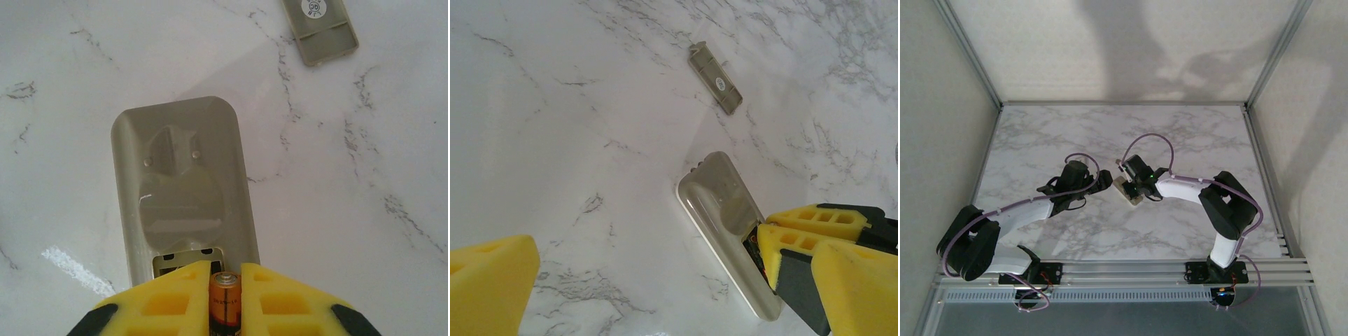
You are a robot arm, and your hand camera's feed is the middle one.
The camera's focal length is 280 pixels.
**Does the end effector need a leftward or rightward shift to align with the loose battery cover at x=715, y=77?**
Right

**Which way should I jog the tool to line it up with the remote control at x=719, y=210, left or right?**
Right

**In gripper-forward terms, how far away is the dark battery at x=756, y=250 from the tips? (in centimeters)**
7.3 centimeters

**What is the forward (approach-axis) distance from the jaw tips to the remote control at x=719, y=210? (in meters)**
0.074 meters

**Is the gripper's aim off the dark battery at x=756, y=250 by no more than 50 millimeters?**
No

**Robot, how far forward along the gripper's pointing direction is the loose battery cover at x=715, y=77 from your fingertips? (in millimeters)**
157 millimeters

